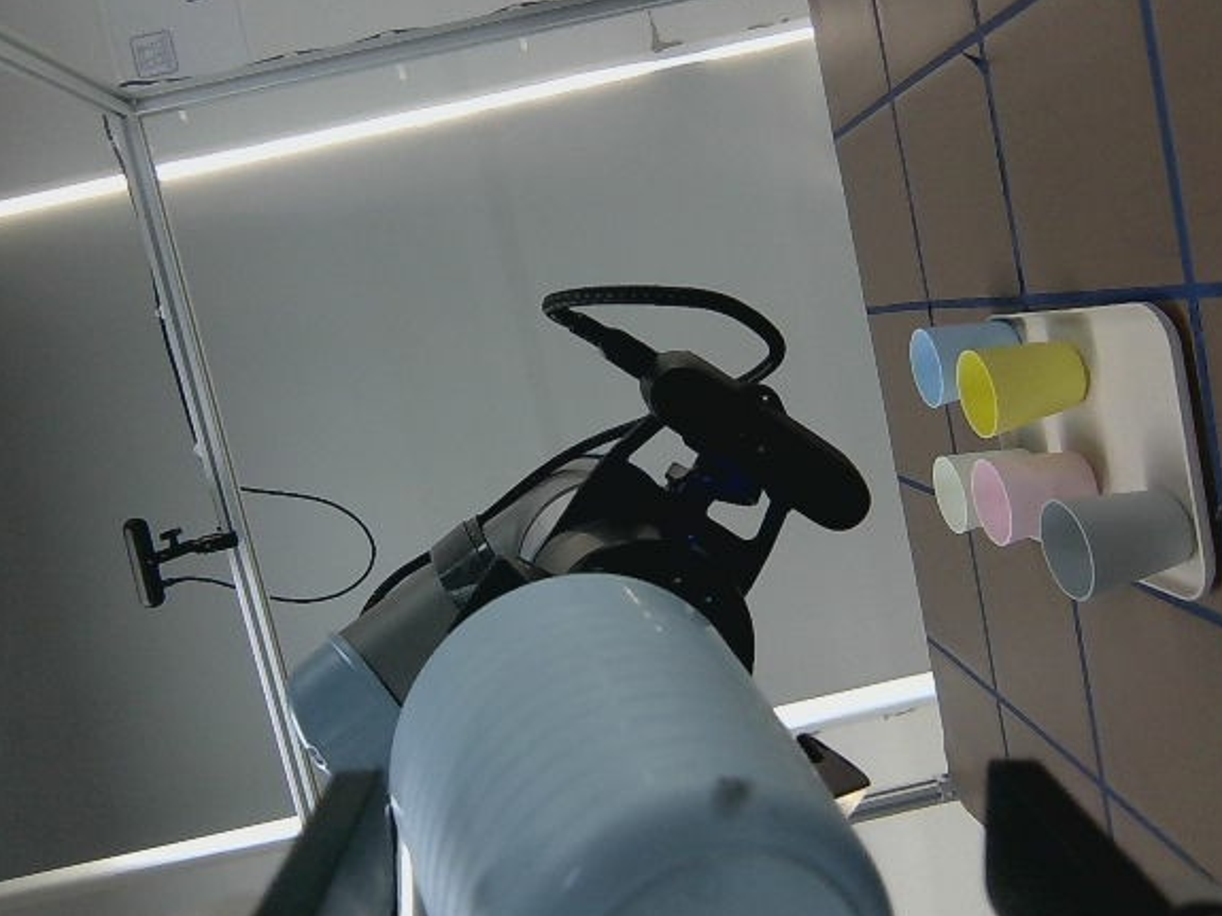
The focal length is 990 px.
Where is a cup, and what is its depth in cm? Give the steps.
Position in the image: (1106, 540)
Edges: (1046, 559), (1183, 507)
Span in the image = √((1183 - 1046)² + (559 - 507)²) = 147 px
True span ≈ 10.4 cm
Depth = focal length · true span / span in the image = 990 · 10.4 / 147 = 70.0 cm
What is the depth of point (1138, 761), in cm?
87.4
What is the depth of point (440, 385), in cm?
259.8
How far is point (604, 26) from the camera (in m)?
1.417
